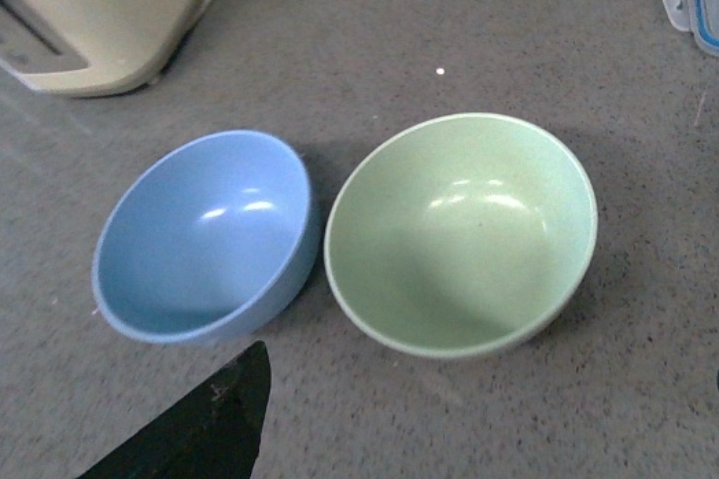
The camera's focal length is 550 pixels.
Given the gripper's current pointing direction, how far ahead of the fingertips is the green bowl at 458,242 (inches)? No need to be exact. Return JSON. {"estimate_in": 8}
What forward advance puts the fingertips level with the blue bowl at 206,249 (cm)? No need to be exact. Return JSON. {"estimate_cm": 22}
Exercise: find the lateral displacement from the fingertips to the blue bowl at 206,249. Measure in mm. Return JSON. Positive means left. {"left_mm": 155}
